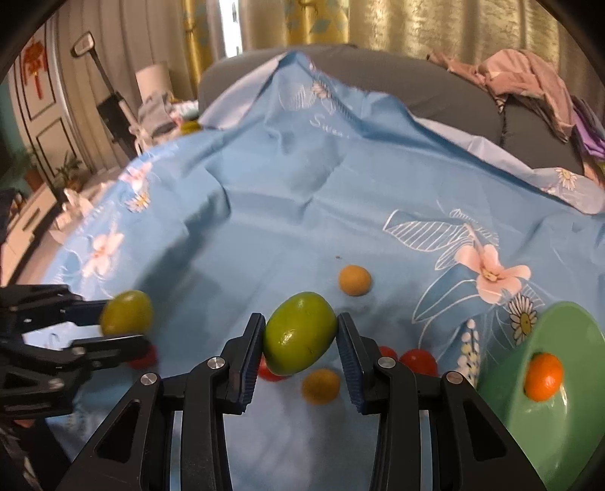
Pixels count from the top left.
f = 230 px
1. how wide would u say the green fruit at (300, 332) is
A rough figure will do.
A grasp on the green fruit at (300, 332) requires a jaw opening of about 4 cm.
